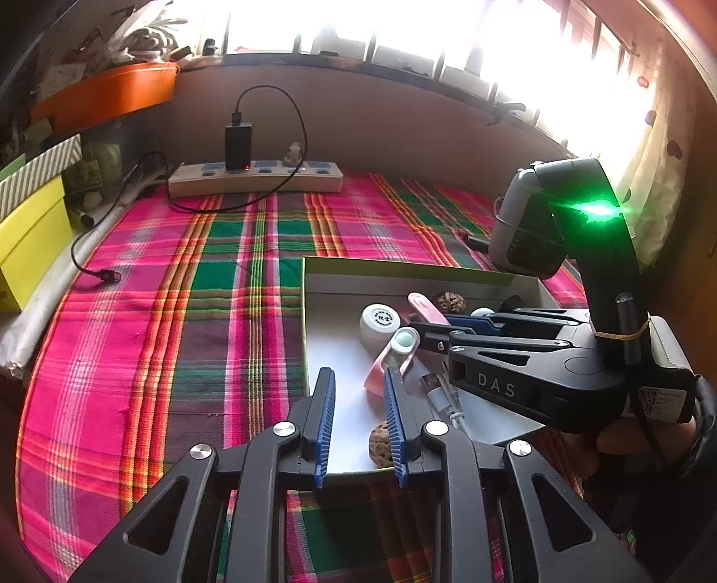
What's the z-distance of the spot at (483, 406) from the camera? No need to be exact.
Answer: 17cm
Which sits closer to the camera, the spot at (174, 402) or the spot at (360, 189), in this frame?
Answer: the spot at (174, 402)
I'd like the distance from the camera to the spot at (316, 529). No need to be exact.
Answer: 10cm
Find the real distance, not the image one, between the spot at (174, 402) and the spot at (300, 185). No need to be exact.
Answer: 32cm
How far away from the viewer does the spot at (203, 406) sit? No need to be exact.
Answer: 14cm
